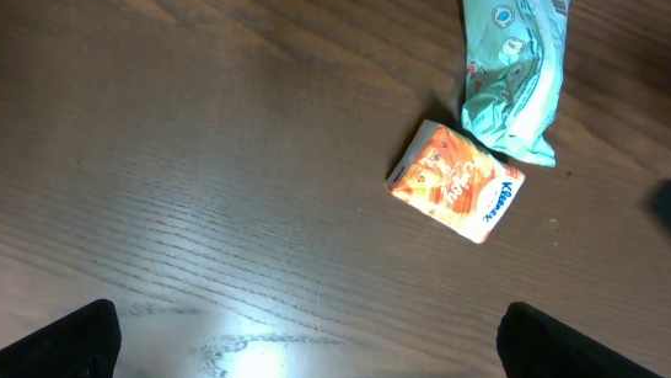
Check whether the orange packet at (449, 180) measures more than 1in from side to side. Yes.
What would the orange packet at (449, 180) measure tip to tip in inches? 2.9in.
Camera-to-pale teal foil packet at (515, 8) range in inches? 9.0in.
